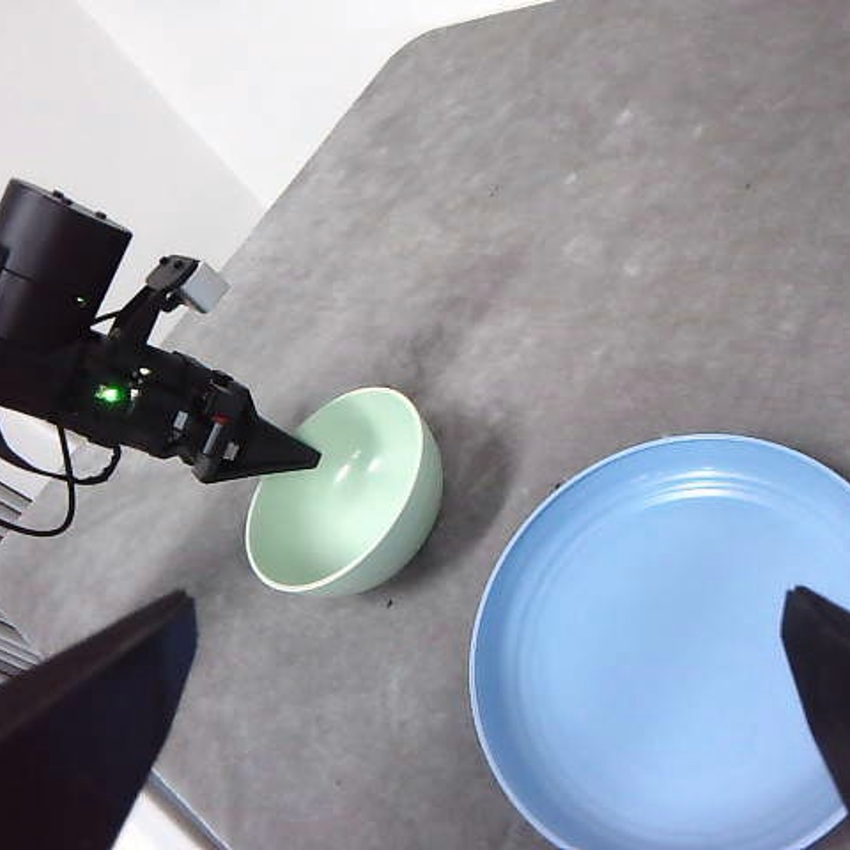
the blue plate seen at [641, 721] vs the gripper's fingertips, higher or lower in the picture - Lower
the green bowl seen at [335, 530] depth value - 51.9 cm
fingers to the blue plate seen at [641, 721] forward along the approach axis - 17.5 cm
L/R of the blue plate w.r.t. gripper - Right
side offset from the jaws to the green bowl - Left by 10.0 cm
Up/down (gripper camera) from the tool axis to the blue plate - Down
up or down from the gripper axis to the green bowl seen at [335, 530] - Down
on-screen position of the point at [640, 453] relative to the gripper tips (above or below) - Above
